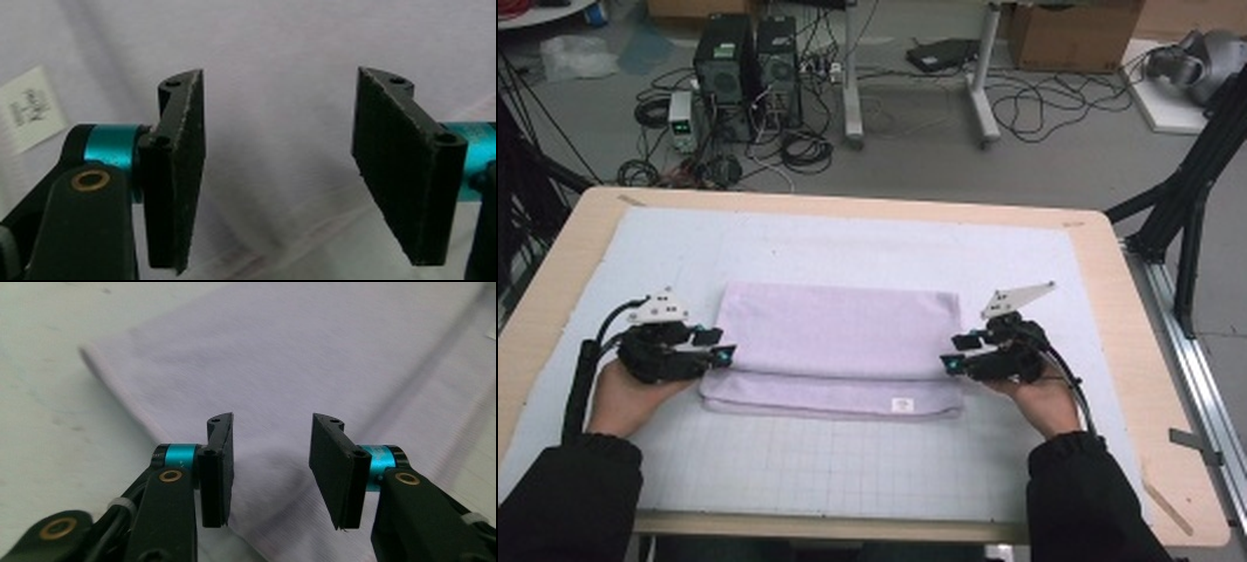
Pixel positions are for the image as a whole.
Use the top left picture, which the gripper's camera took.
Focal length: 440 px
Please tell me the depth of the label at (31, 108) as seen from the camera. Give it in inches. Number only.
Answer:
6.2
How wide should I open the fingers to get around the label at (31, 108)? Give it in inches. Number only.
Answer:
0.8
